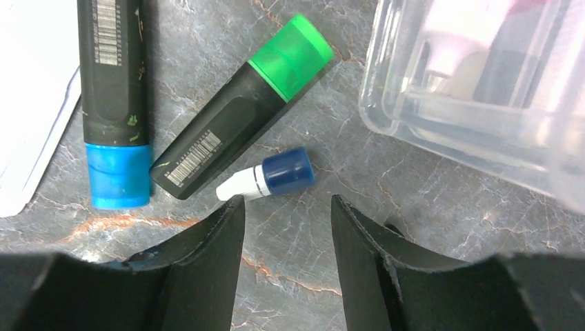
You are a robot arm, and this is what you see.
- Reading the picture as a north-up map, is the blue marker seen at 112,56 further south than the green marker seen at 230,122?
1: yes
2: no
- 2
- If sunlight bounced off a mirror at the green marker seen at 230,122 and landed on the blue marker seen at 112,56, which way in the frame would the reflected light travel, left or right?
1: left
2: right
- 1
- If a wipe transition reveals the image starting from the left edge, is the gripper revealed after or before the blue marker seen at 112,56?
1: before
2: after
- 2
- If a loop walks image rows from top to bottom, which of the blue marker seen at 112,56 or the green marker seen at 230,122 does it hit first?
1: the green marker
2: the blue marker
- 2
